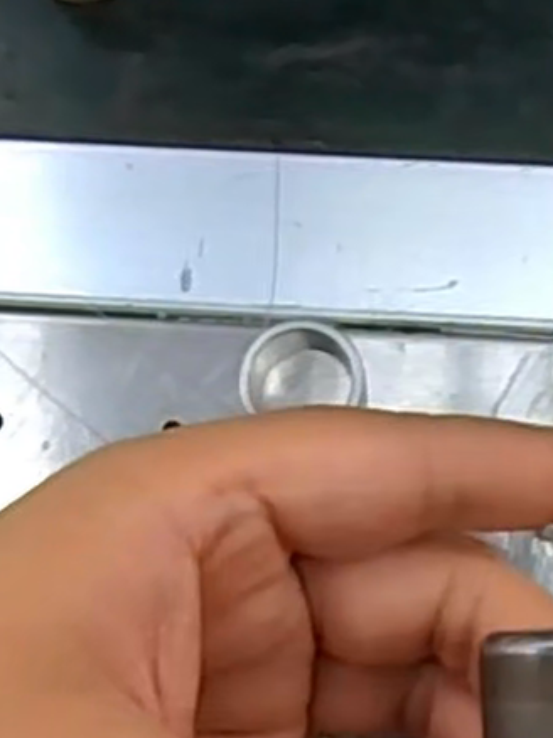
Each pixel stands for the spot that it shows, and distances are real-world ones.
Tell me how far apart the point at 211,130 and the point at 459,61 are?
6.2cm

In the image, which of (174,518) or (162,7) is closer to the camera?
(174,518)

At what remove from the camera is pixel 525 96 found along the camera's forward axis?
0.279 meters

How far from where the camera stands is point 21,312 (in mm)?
281

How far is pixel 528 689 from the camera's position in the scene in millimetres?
163

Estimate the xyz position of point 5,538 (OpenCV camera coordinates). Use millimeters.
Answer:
(-37, 23, 174)

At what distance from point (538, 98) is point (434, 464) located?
0.424ft

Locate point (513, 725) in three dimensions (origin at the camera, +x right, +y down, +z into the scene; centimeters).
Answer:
(3.1, 4.7, 16.3)

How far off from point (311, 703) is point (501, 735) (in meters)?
0.049

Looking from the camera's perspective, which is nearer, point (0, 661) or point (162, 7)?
point (0, 661)

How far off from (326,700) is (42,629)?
0.060 metres

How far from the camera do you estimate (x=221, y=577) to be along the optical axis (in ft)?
0.577

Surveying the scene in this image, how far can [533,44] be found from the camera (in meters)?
0.281

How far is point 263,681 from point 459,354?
9.7 centimetres

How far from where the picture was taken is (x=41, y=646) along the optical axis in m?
0.165

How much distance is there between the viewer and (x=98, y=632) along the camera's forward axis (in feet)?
0.546

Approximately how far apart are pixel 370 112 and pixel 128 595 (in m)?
0.155

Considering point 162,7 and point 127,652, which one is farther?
point 162,7

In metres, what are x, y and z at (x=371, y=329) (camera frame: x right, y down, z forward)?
(0.021, -0.009, 0.269)

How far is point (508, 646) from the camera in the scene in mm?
165

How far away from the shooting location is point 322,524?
0.586ft
